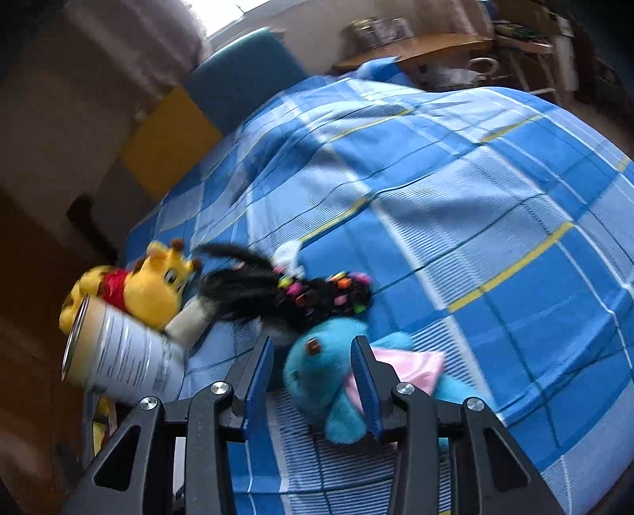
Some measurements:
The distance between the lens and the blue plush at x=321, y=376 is 136mm.
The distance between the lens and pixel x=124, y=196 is 757mm.
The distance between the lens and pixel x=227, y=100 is 633mm.
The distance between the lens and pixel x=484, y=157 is 209mm.
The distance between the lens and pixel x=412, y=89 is 404mm.
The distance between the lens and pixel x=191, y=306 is 307mm.
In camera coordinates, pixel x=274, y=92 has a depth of 639mm.
